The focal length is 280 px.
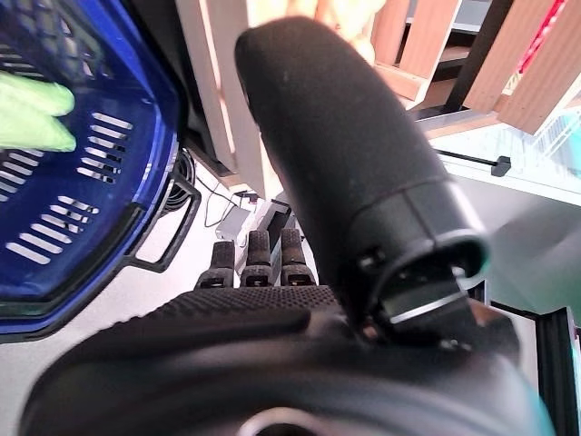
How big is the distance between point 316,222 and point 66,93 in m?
0.42

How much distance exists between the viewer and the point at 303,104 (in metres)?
0.07

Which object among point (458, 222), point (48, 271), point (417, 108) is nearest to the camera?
point (458, 222)

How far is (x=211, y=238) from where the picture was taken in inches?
42.82

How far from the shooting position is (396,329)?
0.06m

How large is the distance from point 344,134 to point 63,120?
17.55 inches

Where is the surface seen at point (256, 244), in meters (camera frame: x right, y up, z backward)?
(-0.016, -0.017, -0.144)

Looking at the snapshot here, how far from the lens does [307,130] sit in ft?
0.22

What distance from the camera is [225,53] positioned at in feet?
0.82

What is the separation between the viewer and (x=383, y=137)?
0.06m

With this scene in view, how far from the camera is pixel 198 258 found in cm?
104.9

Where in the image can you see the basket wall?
(63, 190)

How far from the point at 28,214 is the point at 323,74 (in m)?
0.43

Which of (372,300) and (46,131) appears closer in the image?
(372,300)

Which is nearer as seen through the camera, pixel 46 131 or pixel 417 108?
pixel 46 131

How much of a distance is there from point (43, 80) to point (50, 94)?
0.131ft

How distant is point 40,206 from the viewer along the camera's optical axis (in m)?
0.34

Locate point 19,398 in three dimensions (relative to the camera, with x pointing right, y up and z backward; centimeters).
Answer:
(-57.3, -40.2, -56.8)
